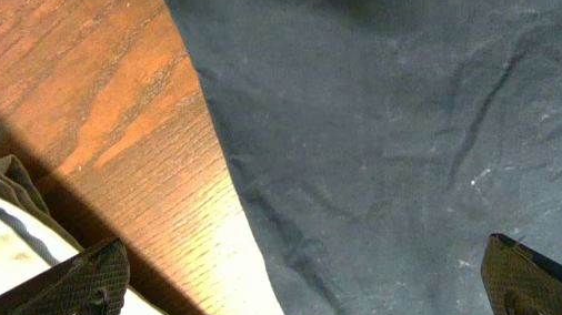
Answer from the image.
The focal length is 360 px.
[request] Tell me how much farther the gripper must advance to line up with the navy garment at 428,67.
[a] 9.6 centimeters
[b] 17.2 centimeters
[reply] a
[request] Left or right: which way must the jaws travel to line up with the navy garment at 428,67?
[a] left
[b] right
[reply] b
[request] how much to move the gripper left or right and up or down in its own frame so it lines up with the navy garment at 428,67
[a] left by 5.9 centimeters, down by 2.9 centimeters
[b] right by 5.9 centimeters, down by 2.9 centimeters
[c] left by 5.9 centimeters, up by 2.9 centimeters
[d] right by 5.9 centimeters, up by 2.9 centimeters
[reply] d
